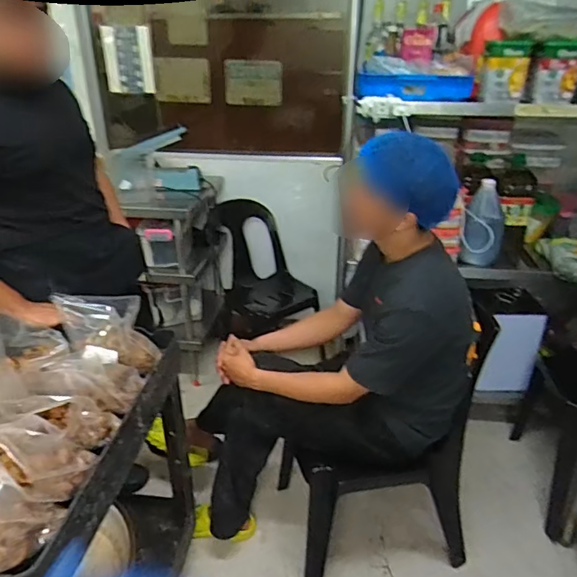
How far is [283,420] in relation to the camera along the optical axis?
1375 millimetres

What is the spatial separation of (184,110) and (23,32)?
1425mm

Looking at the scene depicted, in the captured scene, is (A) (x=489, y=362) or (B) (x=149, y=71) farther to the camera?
(B) (x=149, y=71)

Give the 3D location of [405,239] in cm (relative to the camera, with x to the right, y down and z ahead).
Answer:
(27.2, -11.3, 114.3)

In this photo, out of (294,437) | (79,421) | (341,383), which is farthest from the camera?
(294,437)

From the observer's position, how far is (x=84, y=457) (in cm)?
84.5

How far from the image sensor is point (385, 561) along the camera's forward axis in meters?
1.623

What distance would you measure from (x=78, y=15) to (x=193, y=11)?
0.514 metres

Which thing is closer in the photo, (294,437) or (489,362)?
(294,437)

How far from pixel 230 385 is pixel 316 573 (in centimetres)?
63.4

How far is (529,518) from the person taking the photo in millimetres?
1814

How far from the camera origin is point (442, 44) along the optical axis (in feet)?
5.776

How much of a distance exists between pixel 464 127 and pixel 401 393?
1255 mm

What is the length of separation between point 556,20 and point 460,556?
5.881ft

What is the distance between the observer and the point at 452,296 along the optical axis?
113.7cm

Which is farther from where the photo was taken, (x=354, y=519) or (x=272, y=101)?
(x=272, y=101)

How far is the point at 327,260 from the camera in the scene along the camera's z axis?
8.388ft

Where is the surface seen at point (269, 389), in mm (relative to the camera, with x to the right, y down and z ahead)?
(-51, 271, 1321)

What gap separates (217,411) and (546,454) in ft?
4.598

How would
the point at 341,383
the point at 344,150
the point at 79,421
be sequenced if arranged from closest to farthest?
the point at 79,421 < the point at 341,383 < the point at 344,150

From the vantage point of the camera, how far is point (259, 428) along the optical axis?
4.722 ft

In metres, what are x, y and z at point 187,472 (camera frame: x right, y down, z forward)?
(-0.289, 0.527, 1.407)

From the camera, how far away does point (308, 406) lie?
130.9cm
